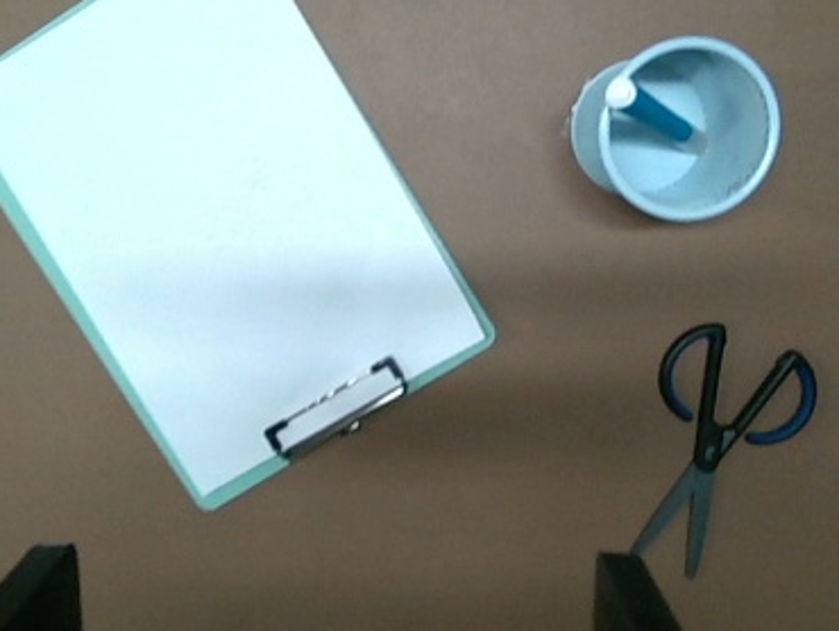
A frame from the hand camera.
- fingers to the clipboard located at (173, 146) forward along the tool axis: 38.7 centimeters.
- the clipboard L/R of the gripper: Left.
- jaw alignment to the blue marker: 11.8 centimeters right; 10.4 centimeters up.
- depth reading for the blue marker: 41.0 centimeters.
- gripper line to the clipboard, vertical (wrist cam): 8.1 centimeters up.
